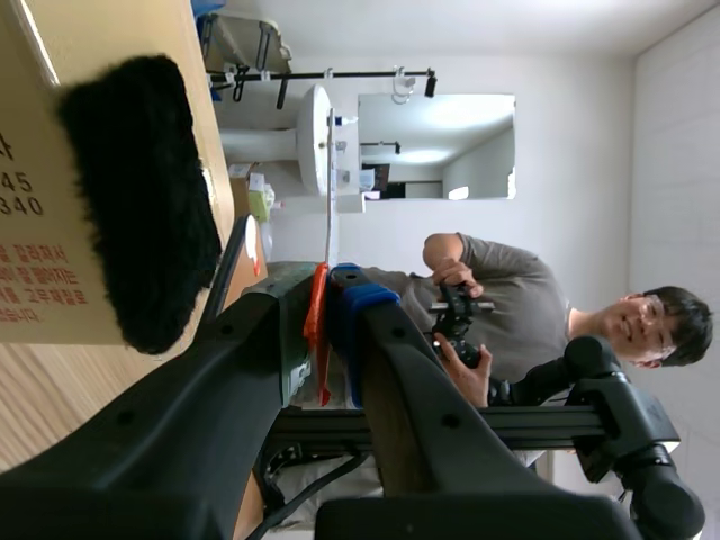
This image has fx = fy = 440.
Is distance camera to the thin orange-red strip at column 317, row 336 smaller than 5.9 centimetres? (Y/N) N
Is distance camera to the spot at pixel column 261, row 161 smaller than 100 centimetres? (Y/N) N
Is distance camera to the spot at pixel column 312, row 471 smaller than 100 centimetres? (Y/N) Y
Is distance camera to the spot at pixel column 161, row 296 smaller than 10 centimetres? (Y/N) N
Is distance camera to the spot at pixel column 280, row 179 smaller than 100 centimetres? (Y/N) N
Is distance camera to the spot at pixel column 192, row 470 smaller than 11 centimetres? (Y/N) Y
